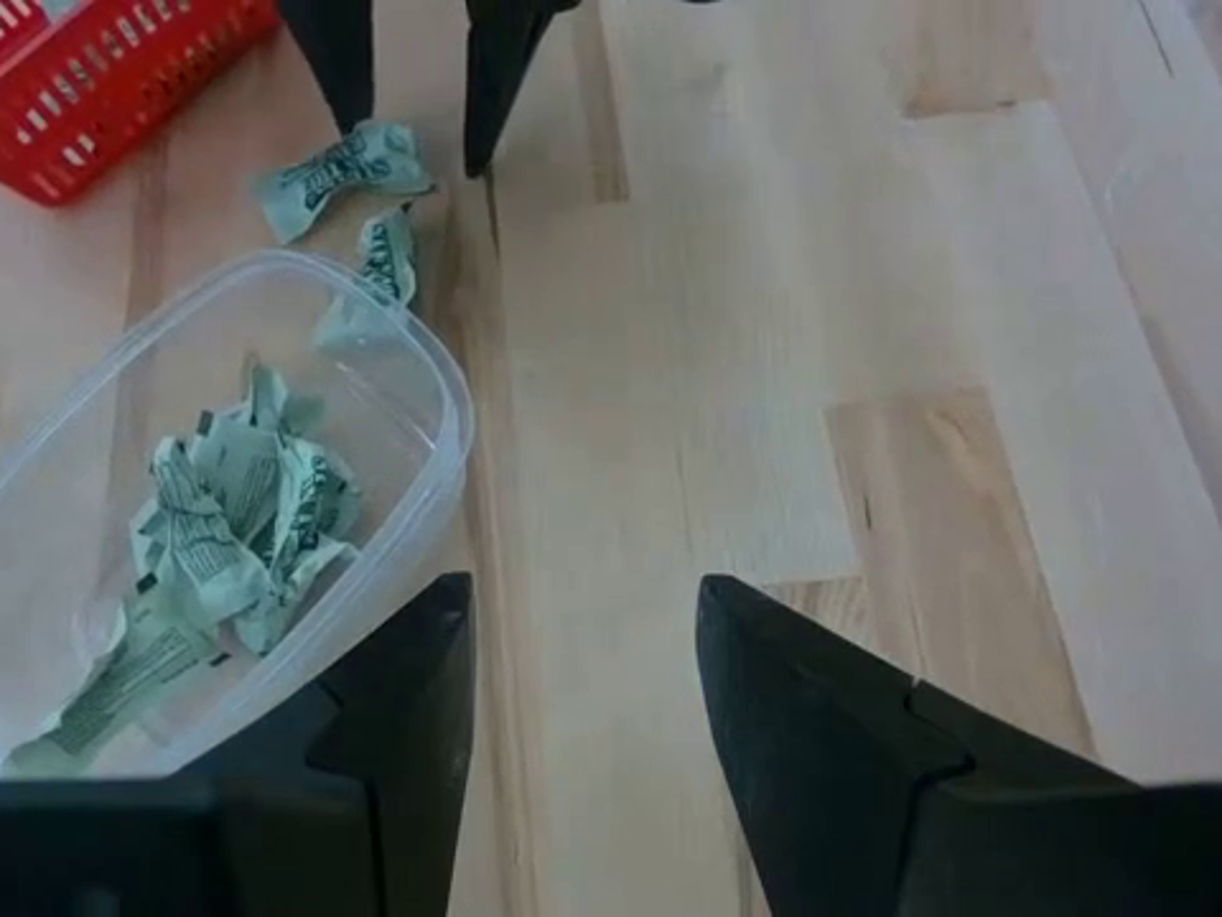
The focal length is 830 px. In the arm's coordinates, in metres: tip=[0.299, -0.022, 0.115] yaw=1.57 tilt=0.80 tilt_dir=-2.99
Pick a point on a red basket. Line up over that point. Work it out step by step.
Red basket: at (29, 92)
Where the gripper would land: (624, 726)
Offset right in the image: about -0.177 m
Offset up in the image: about 0.192 m
Image right, in the arm's axes = (cos(yaw), sin(yaw)) = (cos(1.57), sin(1.57)) = (0.001, 1.000)
Image up, in the arm's axes = (-sin(yaw), cos(yaw)) = (-1.000, 0.001)
Move = offset right * image right + offset up * image up = -0.177 * (0.001, 1.000) + 0.192 * (-1.000, 0.001) = (-0.192, -0.177) m
New position = tip + move = (0.299, -0.022) + (-0.192, -0.177) = (0.107, -0.199) m
Length of the move = sqrt((-0.192)^2 + (-0.177)^2) = 0.261 m
Lined up before the move (within 0.02 m)? 0.261 >= 0.02, so no
